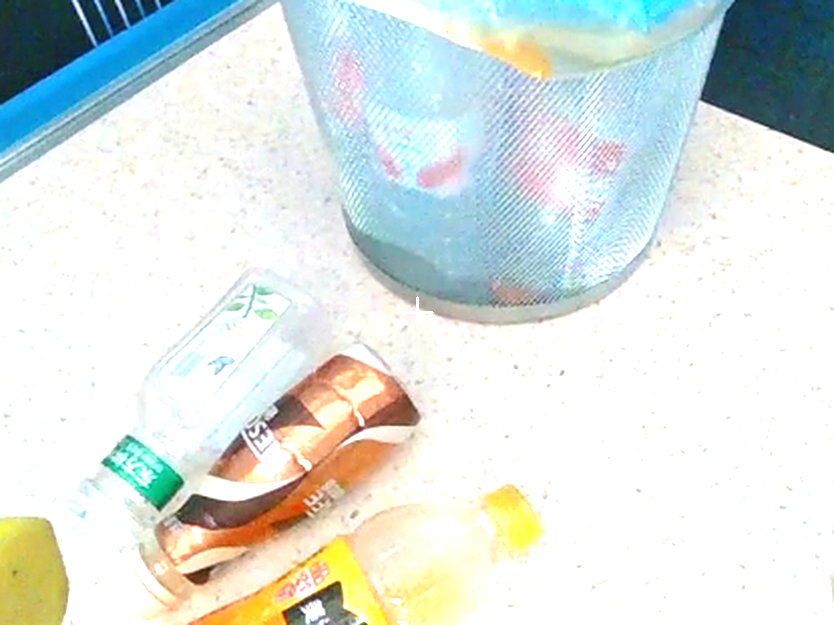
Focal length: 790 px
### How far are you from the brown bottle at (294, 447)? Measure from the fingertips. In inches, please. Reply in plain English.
The gap is 11.6 inches.

